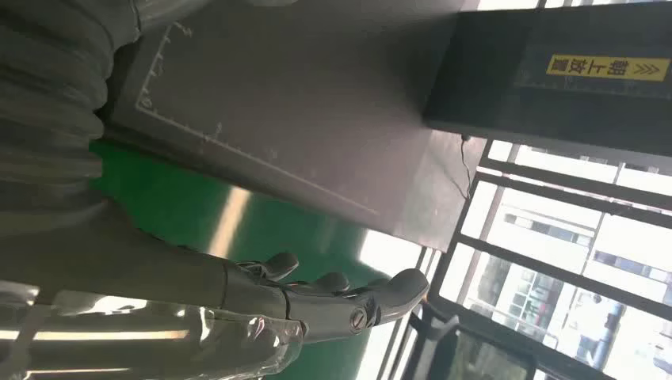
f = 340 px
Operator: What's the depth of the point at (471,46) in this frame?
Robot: 15.4 in
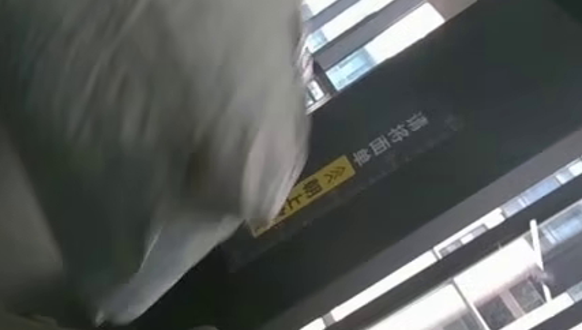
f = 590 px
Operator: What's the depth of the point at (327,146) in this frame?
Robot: 17.8 in
